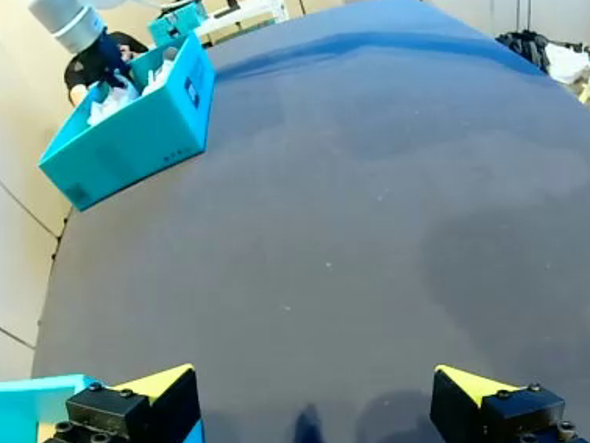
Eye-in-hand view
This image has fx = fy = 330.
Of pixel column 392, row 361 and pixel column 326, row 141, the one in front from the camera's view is pixel column 392, row 361.
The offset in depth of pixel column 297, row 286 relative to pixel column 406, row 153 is -7.4 cm.
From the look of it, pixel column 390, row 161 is 39.4 cm from the camera.
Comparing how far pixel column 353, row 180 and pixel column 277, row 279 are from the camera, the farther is pixel column 353, row 180.
